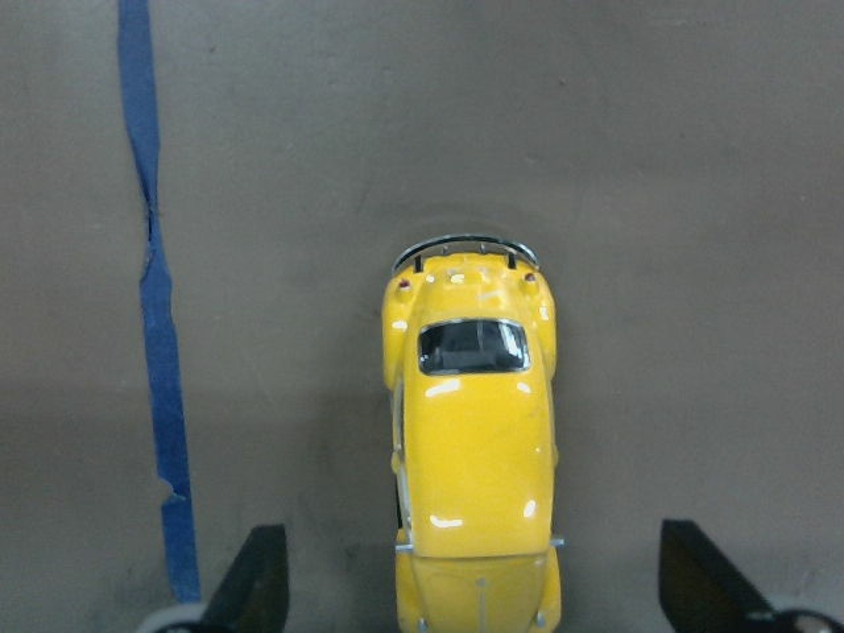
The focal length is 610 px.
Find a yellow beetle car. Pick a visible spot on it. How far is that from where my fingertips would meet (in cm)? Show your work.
Where the fingertips would meet: pixel (471, 541), depth ≈ 16.0 cm
Yellow beetle car: pixel (470, 329), depth ≈ 15.3 cm
Forward = object depth − fingertip depth = 15.3 − 16.0 = -0.7 cm
Right of the fingertips ≈ -0.1 cm
Down from the fingertips ≈ -5.6 cm
Total distance = √(forward² + right² + down²) = √((-0.7)² + (-0.1)² + (-5.6)²) = 5.6 cm
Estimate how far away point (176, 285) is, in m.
0.184
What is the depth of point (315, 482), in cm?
19.1
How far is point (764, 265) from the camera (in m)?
0.180
